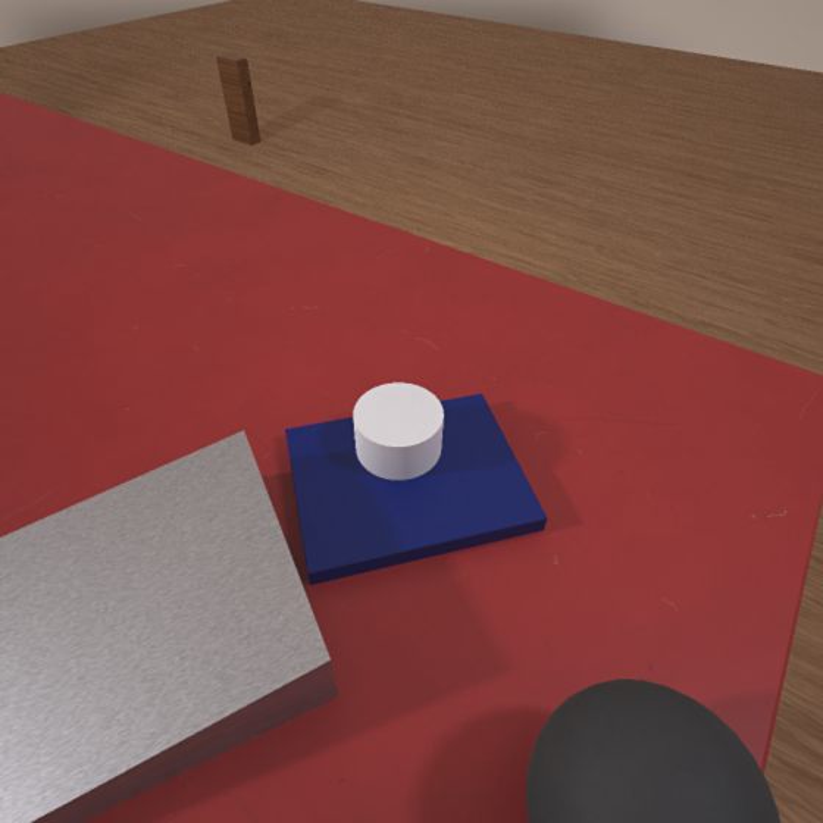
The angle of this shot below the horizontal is 45 deg.
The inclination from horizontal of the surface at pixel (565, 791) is 53 deg.
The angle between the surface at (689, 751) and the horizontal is 10 deg.
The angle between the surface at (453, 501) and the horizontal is 0 deg.
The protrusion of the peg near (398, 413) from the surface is 24mm.
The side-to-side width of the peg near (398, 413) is 43mm.
